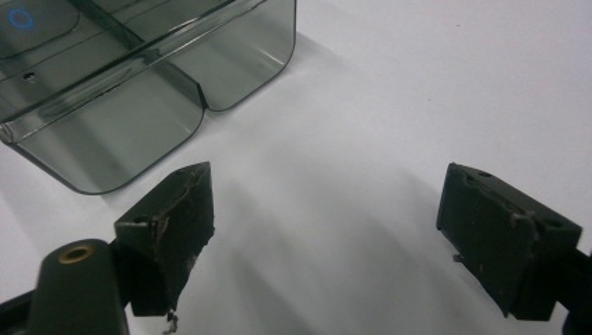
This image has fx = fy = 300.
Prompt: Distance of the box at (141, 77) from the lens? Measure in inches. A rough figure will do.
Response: Approx. 4 inches

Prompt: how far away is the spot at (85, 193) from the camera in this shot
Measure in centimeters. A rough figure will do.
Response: Approx. 12 centimeters

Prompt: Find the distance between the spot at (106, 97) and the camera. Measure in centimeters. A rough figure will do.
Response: Approx. 10 centimeters

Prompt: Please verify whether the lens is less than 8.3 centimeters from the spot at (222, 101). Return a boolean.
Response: False

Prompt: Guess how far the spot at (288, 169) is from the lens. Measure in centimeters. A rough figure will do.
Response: Approx. 14 centimeters

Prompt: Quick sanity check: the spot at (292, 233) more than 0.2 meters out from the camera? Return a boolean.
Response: False

